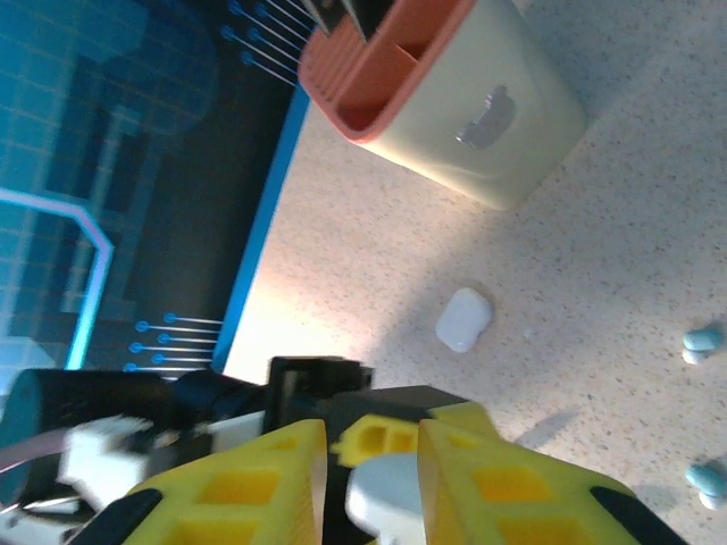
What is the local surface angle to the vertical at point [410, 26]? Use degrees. 25
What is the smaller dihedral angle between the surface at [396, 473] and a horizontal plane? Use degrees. 67
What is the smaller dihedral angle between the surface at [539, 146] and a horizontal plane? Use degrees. 88
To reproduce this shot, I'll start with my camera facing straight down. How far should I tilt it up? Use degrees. 45
